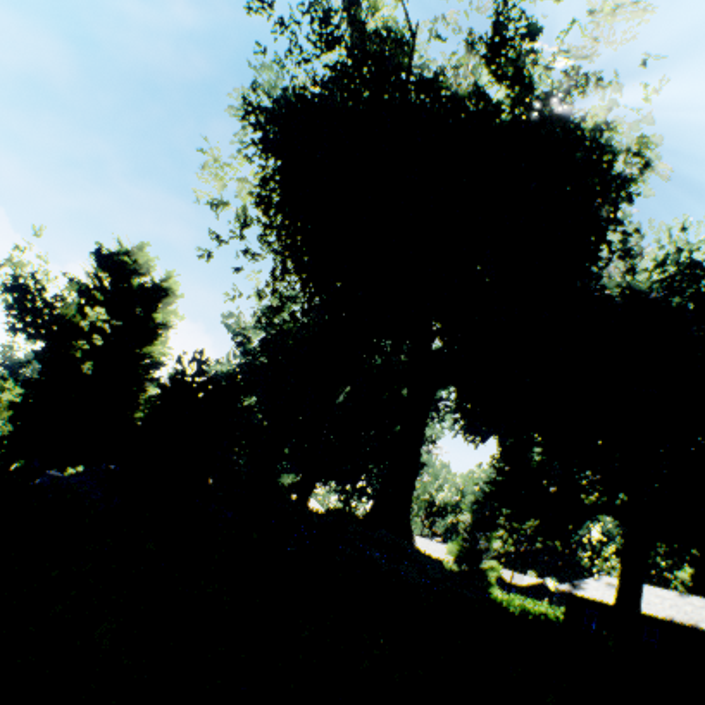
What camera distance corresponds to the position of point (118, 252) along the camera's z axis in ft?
170

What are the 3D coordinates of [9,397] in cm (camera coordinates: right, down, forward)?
(-1457, 194, 2363)

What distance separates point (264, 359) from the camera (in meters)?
59.6

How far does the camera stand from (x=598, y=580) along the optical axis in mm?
47065

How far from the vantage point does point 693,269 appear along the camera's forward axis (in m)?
28.2

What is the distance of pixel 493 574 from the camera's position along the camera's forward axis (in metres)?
76.7

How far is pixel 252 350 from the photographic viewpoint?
61.3 meters

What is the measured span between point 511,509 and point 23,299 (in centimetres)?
4170

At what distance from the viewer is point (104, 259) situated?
2038 inches

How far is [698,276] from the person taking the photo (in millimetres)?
28872

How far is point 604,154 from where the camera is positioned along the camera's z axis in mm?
25297

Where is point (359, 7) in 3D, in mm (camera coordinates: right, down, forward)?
(214, -10279, 16996)

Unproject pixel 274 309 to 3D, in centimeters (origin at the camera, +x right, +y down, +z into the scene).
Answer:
(-553, -302, 3966)
